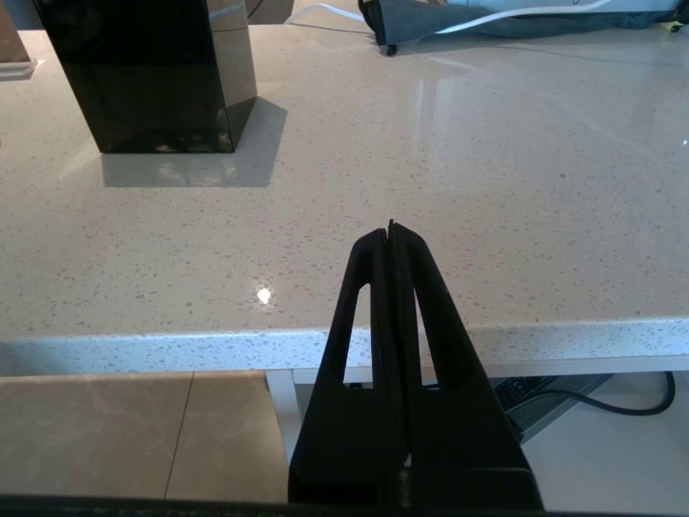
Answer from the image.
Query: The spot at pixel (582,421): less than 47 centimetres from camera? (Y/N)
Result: N.
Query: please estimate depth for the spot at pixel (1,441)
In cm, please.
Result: Maybe 106.0 centimetres.
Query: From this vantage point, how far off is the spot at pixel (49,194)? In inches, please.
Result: It's roughly 14.8 inches from the lens.
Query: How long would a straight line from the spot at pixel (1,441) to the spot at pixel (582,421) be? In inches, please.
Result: I get 51.7 inches.
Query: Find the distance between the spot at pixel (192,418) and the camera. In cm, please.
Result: I'd say 108.3 centimetres.
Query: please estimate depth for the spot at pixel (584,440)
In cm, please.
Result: It's 97.5 centimetres away.
